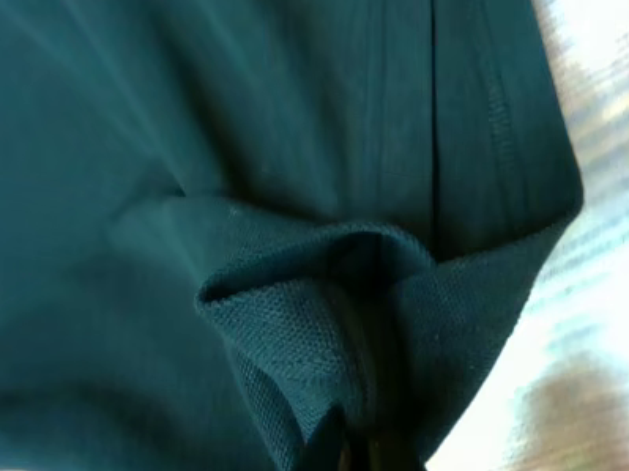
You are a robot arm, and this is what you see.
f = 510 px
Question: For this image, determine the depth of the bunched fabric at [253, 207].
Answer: roughly 22.7 cm

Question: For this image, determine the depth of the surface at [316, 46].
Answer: roughly 20.2 cm

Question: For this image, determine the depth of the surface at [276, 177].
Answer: roughly 22.2 cm

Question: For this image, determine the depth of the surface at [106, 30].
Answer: roughly 22.8 cm

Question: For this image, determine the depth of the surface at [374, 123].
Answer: roughly 20.1 cm

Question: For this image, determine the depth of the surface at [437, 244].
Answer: roughly 20.2 cm

